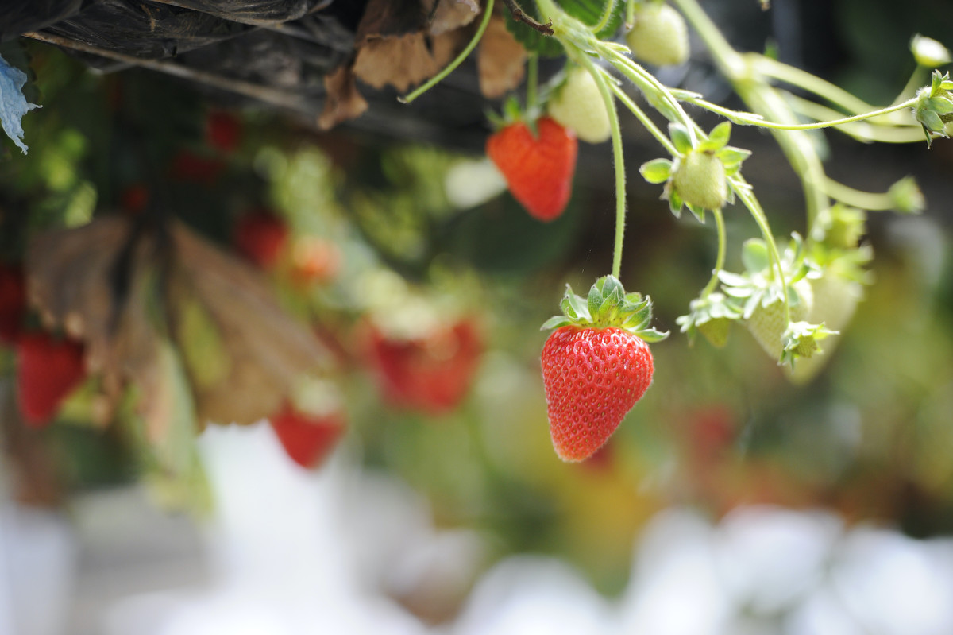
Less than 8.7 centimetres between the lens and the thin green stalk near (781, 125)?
no
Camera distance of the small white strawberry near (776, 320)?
22.9 centimetres
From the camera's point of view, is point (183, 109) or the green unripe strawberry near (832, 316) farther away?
point (183, 109)
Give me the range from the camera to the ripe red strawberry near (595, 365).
21.8 centimetres
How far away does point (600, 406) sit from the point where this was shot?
22.2 centimetres
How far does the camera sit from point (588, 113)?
25.1 centimetres
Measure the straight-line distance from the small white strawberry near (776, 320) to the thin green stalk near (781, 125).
5.2 centimetres
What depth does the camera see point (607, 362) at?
21.8 centimetres
